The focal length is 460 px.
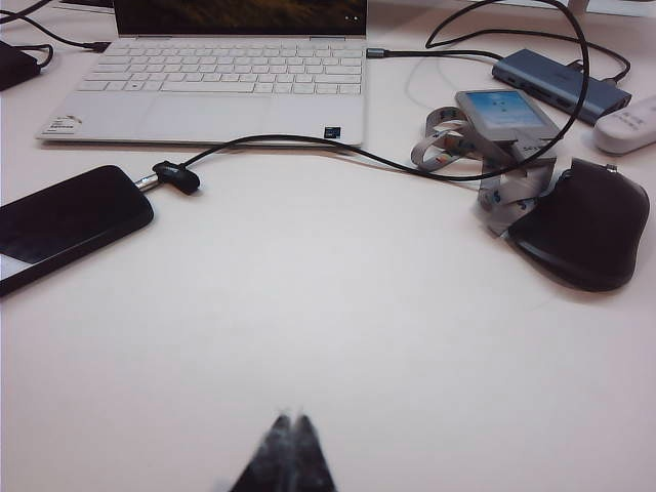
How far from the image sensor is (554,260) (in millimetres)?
305

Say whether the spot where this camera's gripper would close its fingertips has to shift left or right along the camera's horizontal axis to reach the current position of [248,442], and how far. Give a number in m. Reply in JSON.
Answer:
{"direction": "left", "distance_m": 0.035}

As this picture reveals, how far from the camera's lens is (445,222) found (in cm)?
35.0

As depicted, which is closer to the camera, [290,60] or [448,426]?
[448,426]

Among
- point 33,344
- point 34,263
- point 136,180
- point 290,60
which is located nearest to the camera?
point 33,344

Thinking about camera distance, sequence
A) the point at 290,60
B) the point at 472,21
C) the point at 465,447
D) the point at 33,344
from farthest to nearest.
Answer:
the point at 472,21 → the point at 290,60 → the point at 33,344 → the point at 465,447

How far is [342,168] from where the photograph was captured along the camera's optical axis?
0.40 meters

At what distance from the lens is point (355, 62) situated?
1.659ft

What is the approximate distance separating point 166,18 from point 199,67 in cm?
10.4

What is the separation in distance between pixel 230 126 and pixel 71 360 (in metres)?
0.24

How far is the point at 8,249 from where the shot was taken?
0.33m

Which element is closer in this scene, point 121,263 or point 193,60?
point 121,263

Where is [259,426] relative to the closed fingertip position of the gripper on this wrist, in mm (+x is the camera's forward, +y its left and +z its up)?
(153, 30, -60)

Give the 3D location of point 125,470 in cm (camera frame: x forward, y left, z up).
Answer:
(23.5, 10.5, -11.4)

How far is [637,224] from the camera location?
0.30 m

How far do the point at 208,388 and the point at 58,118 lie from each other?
32.7 centimetres

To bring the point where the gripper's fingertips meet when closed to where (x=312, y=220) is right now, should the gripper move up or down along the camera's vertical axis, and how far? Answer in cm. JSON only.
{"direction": "up", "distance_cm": 5.5}

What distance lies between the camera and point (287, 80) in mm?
481

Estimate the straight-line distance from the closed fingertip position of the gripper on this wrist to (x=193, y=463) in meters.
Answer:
0.17

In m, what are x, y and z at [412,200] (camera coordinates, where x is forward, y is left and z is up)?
(0.367, -0.062, 0.035)

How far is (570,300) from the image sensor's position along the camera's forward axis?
11.77 inches

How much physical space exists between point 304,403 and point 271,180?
194 mm

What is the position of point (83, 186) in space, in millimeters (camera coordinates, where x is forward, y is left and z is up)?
(371, 198, 46)

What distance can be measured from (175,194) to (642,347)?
341mm

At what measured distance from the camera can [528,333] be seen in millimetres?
284

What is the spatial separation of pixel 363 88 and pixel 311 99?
5.6cm

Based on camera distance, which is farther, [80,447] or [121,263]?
[121,263]
